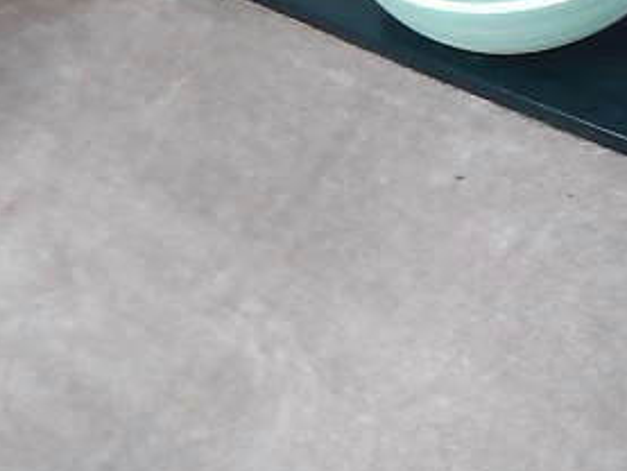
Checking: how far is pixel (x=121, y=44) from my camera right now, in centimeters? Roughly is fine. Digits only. 38
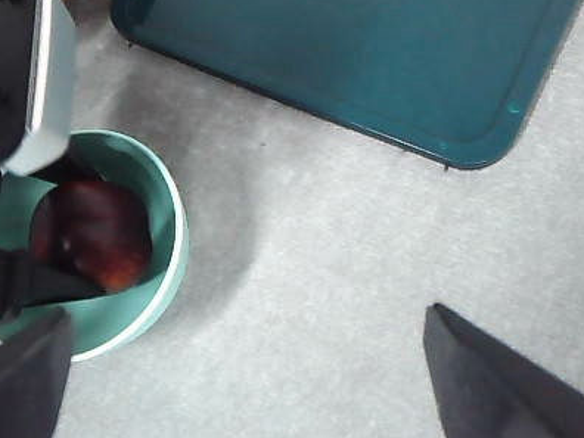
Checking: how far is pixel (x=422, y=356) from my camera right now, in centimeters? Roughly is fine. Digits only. 34
